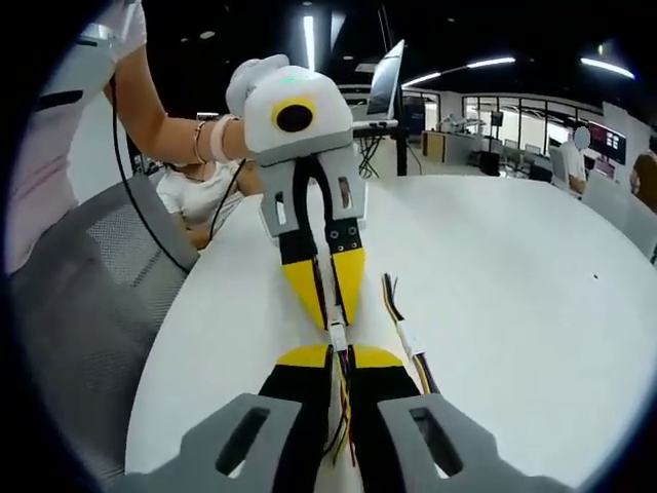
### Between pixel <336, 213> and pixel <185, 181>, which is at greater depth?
It's pixel <185, 181>.

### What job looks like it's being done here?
Two grippers seem to be handling a small wire connector, perhaps plugging it together or pulling it apart.

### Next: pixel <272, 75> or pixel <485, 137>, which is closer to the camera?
Pretty sure it's pixel <272, 75>.

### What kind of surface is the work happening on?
A smooth white tabletop

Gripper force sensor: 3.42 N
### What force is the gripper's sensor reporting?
The gripper's force sensor reads 3.42 N.

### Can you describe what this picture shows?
Two grippers with yellow-tipped jaws meet over a white table, holding a small white connector with colored wires, while people and office furniture are visible in the background.

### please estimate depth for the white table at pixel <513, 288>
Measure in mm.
The depth is 179 millimeters.

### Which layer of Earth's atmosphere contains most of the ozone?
The stratosphere

